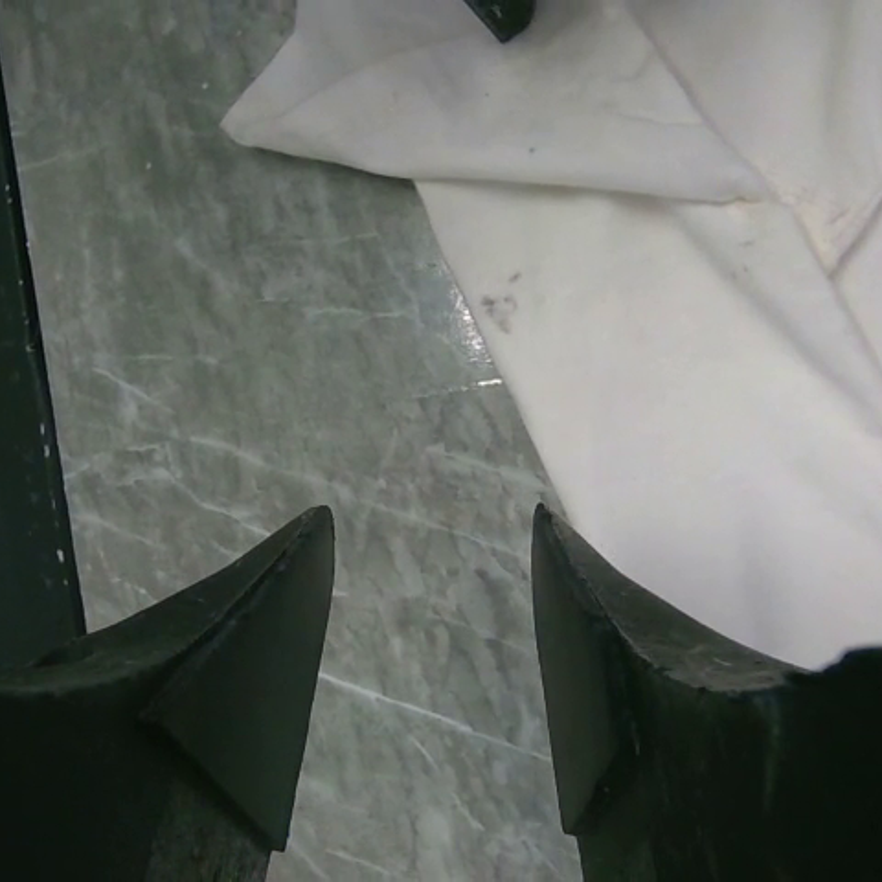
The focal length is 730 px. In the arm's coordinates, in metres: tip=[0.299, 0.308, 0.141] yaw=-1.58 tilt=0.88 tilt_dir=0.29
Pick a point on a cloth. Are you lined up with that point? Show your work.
Cloth: pixel (741, 283)
Spot straight below the gripper: (553, 475)
Gap right in the image ≈ 0.061 m
Gap up in the image ≈ 0.064 m
Image right, in the arm's axes = (cos(yaw), sin(yaw)) = (cos(-1.58), sin(-1.58)) = (-0.009, -1.000)
Image up, in the arm's axes = (-sin(yaw), cos(yaw)) = (1.000, -0.009)
Move = gap right × image right + gap up × image up = 0.061 × (-0.009, -1.000) + 0.064 × (1.000, -0.009) = (0.063, -0.062) m
Target = tip + move = (0.299, 0.308) + (0.063, -0.062) = (0.362, 0.246) m
Length of the move = √(0.063² + (-0.062)²) = 0.088 m
Lined up (within 0.02 m)? 0.088 ≥ 0.02, so no
